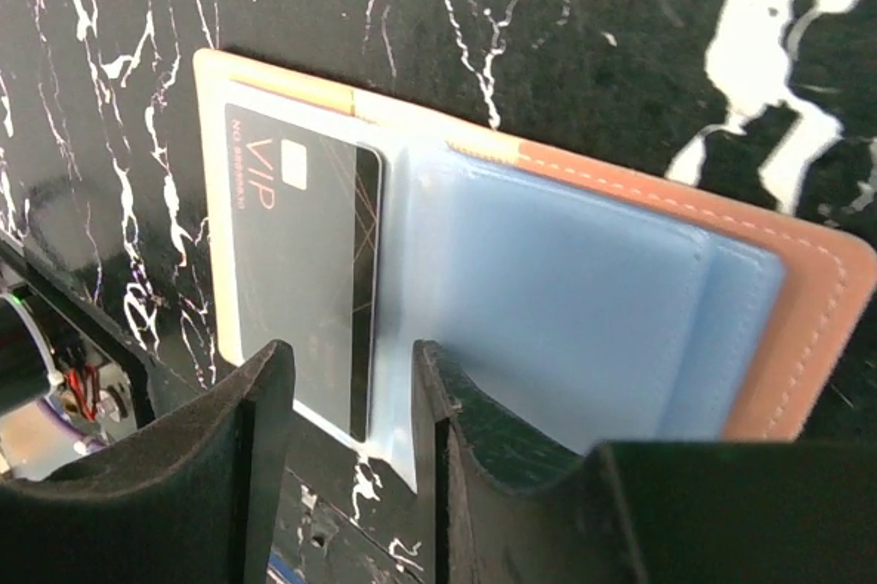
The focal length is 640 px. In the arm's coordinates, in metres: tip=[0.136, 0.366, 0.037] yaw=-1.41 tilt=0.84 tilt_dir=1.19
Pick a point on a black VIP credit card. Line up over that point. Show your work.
Black VIP credit card: at (303, 176)
Where the gripper would land: (389, 329)
Gap right in the picture ≈ -0.029 m
Gap up in the picture ≈ 0.033 m
Picture right, in the arm's axes = (cos(yaw), sin(yaw)) = (cos(-1.41), sin(-1.41)) = (0.160, -0.987)
Picture up, in the arm's axes = (-sin(yaw), cos(yaw)) = (0.987, 0.160)
Move = gap right × picture right + gap up × picture up = -0.029 × (0.160, -0.987) + 0.033 × (0.987, 0.160) = (0.028, 0.034) m
New position = tip + move = (0.136, 0.366) + (0.028, 0.034) = (0.164, 0.400) m
Length of the move = √(0.028² + 0.034²) = 0.044 m
Lined up to begin with (within 0.02 m)? 0.044 ≥ 0.02, so no
